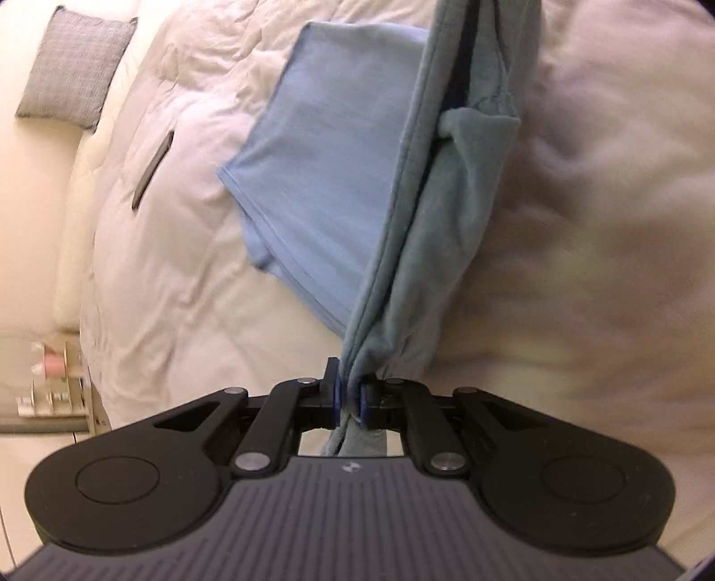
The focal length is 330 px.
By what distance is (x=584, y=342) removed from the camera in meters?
0.170

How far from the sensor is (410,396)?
0.095m

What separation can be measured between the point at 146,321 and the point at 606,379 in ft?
1.978

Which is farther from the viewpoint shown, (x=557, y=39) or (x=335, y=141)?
(x=335, y=141)

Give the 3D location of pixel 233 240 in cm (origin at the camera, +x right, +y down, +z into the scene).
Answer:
(-15.3, -6.5, 40.5)

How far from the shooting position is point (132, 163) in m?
0.656

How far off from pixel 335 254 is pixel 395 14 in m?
0.257

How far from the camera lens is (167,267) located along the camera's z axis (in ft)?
1.485

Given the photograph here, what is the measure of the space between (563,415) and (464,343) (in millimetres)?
87

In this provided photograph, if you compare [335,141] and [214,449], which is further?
[335,141]

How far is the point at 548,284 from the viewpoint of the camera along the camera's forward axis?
0.184 metres

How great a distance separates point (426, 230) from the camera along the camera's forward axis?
0.116m

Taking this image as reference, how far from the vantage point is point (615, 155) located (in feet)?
0.492

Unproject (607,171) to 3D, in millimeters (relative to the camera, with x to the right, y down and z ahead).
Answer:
(161, -76, 157)

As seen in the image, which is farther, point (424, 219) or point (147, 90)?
point (147, 90)

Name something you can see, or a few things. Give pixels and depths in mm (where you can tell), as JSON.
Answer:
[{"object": "bedside table", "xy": [49, 379]}, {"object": "grey pillow", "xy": [75, 67]}, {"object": "white bed", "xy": [178, 250], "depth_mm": 439}, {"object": "light blue garment", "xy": [322, 170], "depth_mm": 328}]

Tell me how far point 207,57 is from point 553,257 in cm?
72.5

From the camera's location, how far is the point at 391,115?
0.268 m
